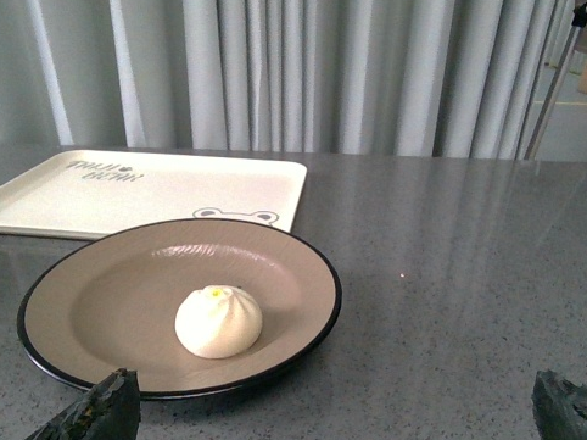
How far is the fingertip position from the brown plate at <98, 315> (cm)? No need to be exact.
Answer:
30
